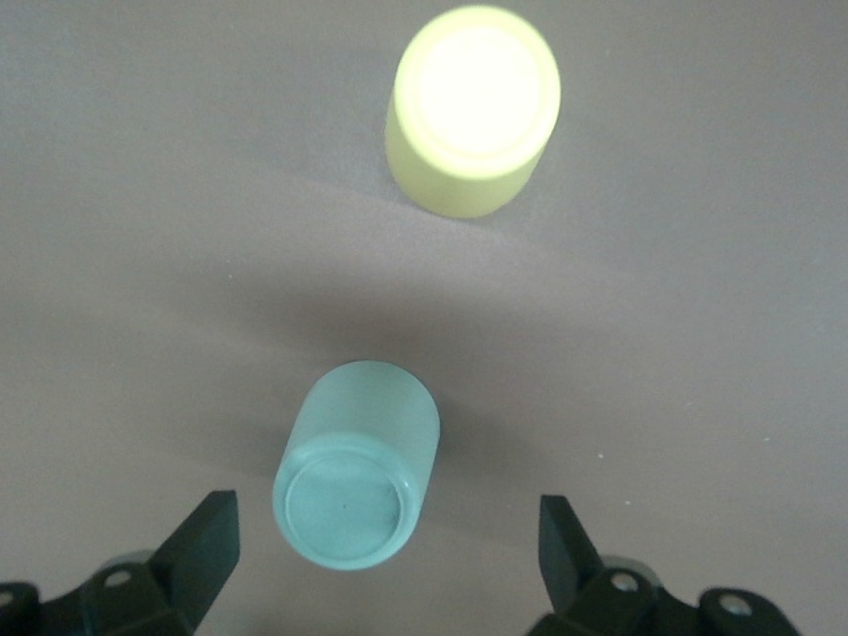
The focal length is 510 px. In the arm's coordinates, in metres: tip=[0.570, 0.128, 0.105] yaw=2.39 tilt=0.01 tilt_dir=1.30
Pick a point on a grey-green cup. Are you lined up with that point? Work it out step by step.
Grey-green cup: at (358, 484)
Going straight down, the gripper lands at: (397, 472)
Gap right in the image ≈ -0.015 m
Gap up in the image ≈ -0.004 m
Image right, in the arm's axes = (cos(yaw), sin(yaw)) = (cos(2.39), sin(2.39)) = (-0.731, 0.683)
Image up, in the arm's axes = (-sin(yaw), cos(yaw)) = (-0.683, -0.731)
Move = gap right × image right + gap up × image up = -0.015 × (-0.731, 0.683) + (-0.004) × (-0.683, -0.731) = (0.014, -0.007) m
New position = tip + move = (0.570, 0.128) + (0.014, -0.007) = (0.584, 0.121) m
Length of the move = √(0.014² + (-0.007)²) = 0.016 m
Lined up (within 0.02 m)? 0.016 < 0.02, so yes
